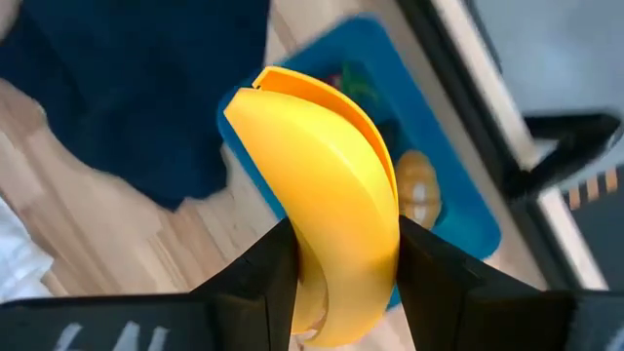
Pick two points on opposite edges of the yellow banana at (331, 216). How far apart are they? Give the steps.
Real size ≈ 8.1 cm
Endpoints: (287, 70), (367, 330)
Size in the image = sqrt((367 - 287)^2 + (330 - 70)^2) = 272 px
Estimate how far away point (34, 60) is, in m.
0.276
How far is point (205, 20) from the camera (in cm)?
25.9
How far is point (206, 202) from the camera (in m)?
0.292
